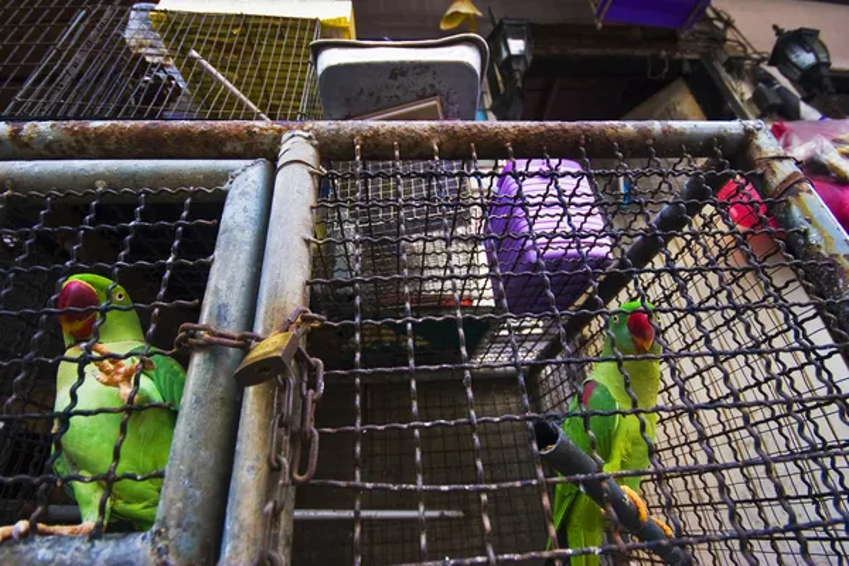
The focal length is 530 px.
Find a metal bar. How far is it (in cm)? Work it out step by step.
Location: (299, 514)
Edges: (47, 514), (463, 517)
Apparent size = √((463 − 47)² + (517 − 514)²) = 416 px
Actual size ≈ 65.2 cm
Distance = focal length × actual size / apparent size = 530 × 65.2 / 416 = 83.1 cm
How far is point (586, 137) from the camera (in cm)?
61.6
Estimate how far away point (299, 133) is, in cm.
58.1
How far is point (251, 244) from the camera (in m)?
0.511
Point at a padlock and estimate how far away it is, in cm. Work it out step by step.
Location: (268, 360)
Edges: (238, 382), (299, 337)
Apparent size = √((299 − 238)² + (382 − 337)²) = 76 px
Actual size ≈ 5.7 cm
Distance = focal length × actual size / apparent size = 530 × 5.7 / 76 = 39.8 cm
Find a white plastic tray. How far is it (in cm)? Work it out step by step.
Location: (399, 74)
Edges: (319, 78), (486, 68)
Apparent size = √((486 − 319)² + (78 − 68)²) = 167 px
Actual size ≈ 28.6 cm
Distance = focal length × actual size / apparent size = 530 × 28.6 / 167 = 90.8 cm
